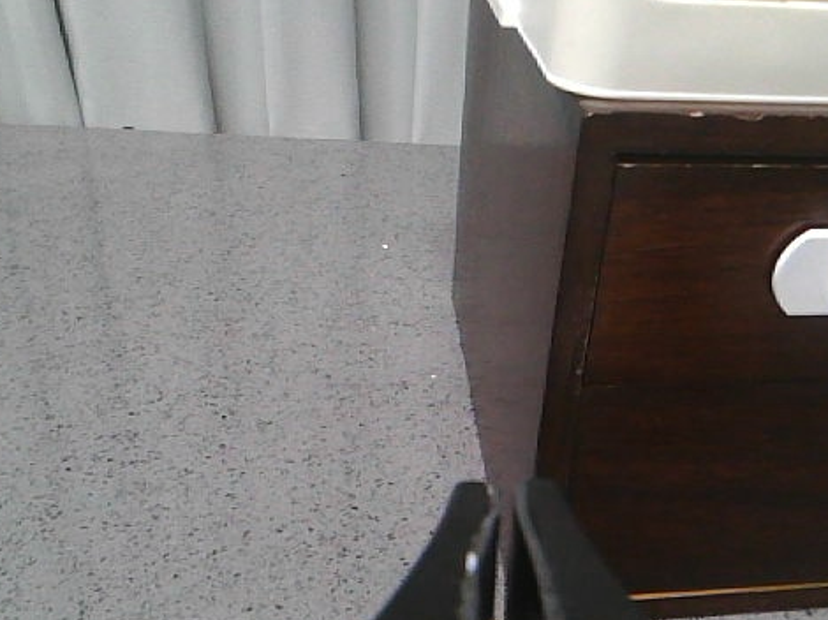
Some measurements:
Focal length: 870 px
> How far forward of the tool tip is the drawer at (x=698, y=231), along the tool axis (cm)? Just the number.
15.2
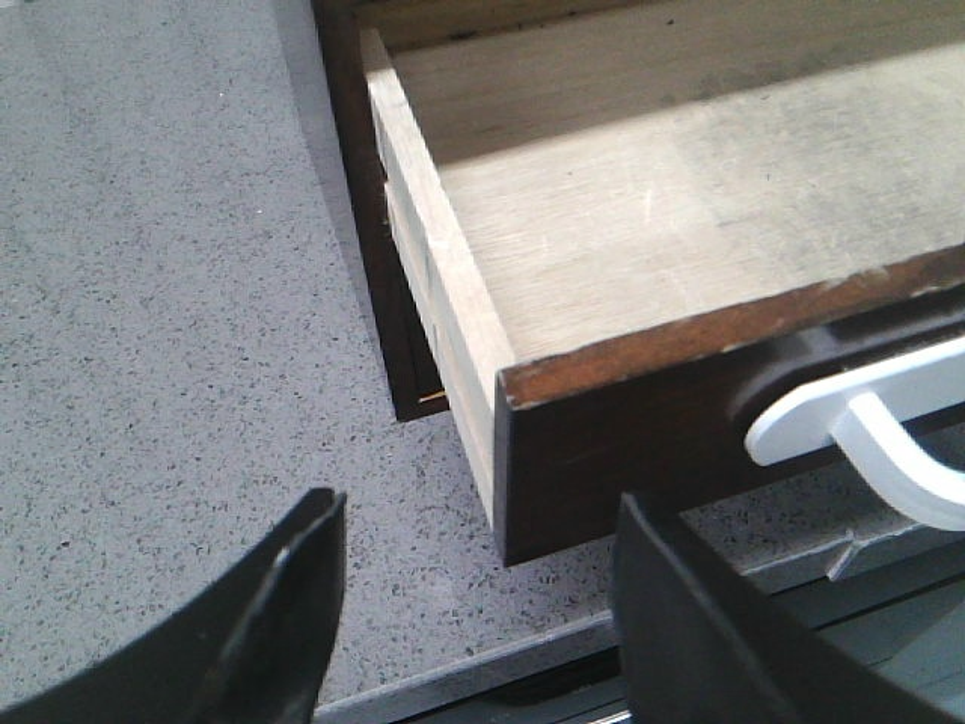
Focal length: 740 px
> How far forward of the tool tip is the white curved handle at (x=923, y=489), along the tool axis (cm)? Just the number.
3.3
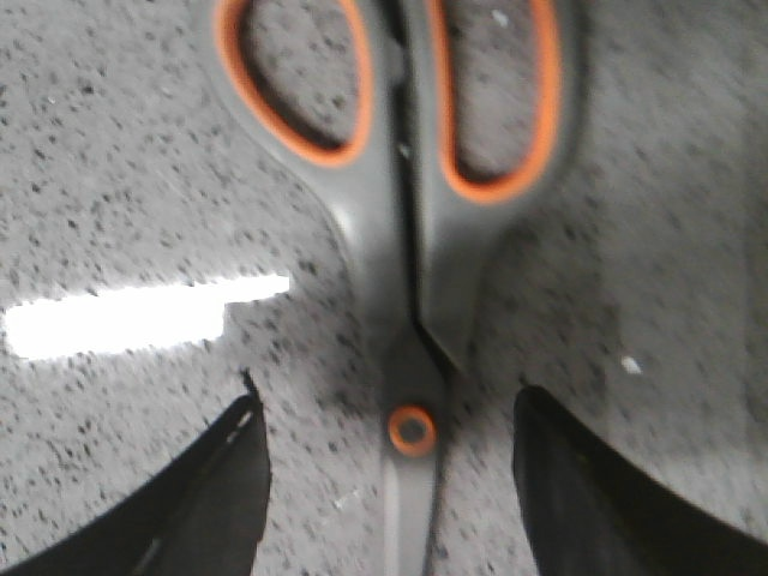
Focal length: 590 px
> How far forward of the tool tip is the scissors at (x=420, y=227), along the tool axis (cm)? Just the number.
2.5
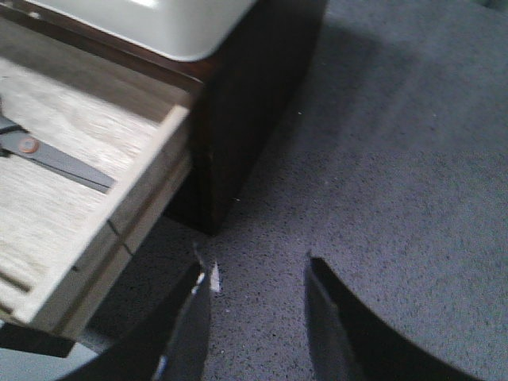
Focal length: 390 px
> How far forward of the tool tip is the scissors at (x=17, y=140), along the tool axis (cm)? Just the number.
16.7
